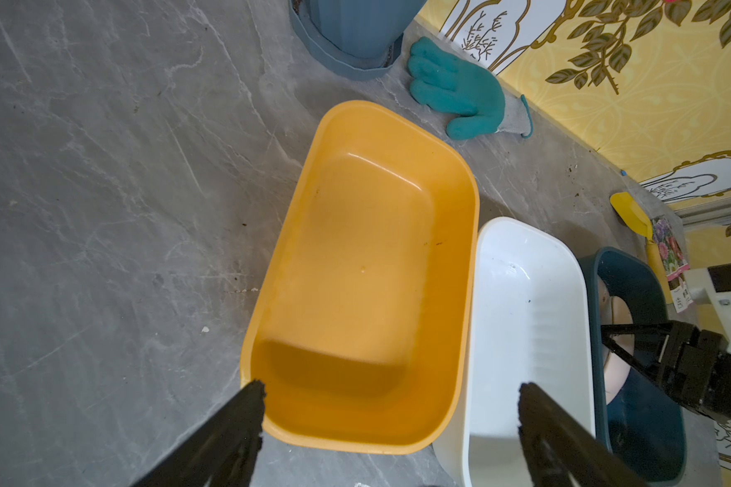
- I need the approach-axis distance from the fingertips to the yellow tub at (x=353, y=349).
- 0.121 m
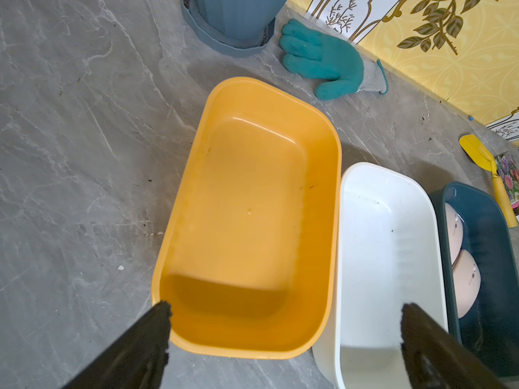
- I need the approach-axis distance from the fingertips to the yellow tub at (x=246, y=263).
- 0.147 m
